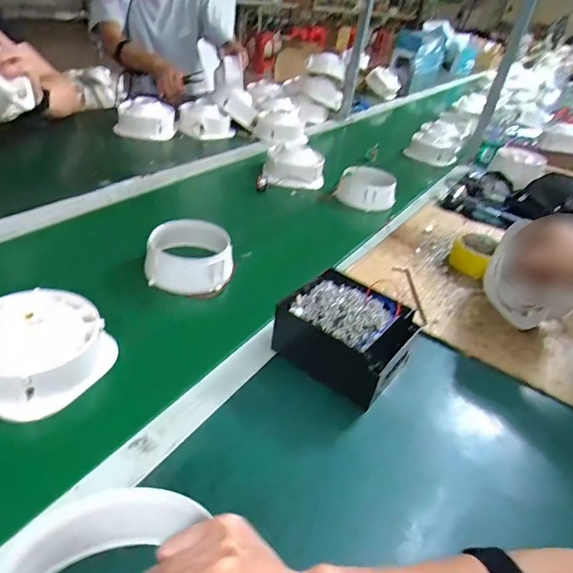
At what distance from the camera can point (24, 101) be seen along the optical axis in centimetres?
77.3

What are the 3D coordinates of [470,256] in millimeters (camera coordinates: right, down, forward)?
(316, -52, 780)

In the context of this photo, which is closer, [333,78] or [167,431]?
[167,431]

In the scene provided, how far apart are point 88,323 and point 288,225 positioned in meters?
0.586

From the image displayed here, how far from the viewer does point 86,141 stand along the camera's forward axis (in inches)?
40.62

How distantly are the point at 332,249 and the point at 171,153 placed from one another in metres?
0.479

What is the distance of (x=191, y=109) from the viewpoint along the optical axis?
3.901 ft

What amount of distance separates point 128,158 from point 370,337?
0.819 metres

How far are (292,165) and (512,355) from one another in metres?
0.613

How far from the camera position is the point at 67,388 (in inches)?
17.90

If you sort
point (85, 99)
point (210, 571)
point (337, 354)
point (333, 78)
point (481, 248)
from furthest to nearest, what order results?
point (85, 99) > point (333, 78) > point (481, 248) > point (337, 354) > point (210, 571)

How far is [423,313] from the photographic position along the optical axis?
2.155 ft

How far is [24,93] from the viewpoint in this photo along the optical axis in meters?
0.788

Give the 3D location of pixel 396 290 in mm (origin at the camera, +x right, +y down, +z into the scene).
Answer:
(173, 6, 711)

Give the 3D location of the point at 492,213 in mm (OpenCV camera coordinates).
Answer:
(462, -163, 1016)

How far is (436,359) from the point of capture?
22.89 inches

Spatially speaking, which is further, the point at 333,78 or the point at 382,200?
the point at 333,78

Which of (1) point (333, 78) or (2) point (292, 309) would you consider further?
(1) point (333, 78)

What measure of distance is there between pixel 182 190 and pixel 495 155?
0.863 meters

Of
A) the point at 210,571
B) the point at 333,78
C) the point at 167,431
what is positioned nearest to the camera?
the point at 210,571

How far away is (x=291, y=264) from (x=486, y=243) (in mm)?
399

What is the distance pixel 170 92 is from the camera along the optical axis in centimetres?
137.4

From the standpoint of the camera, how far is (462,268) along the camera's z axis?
78.8 centimetres
